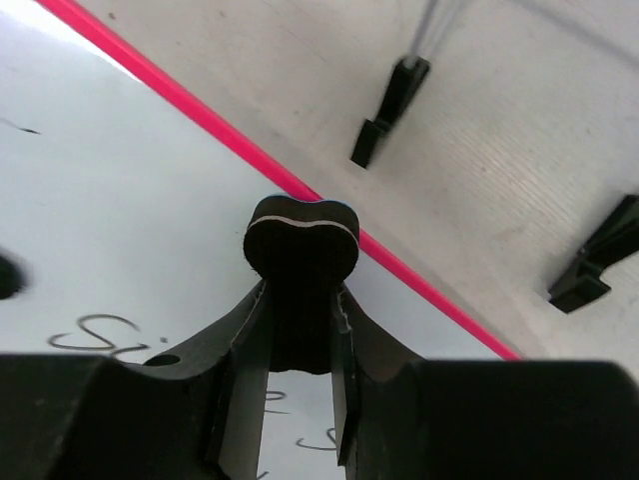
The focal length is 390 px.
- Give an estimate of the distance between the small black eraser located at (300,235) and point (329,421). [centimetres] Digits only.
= 13.0
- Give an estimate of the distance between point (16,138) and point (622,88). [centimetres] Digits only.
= 28.3
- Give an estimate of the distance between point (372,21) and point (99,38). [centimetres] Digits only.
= 19.5
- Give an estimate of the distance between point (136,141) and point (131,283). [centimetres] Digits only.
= 5.8
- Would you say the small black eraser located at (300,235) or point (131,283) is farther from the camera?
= point (131,283)
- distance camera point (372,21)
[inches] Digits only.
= 9.9
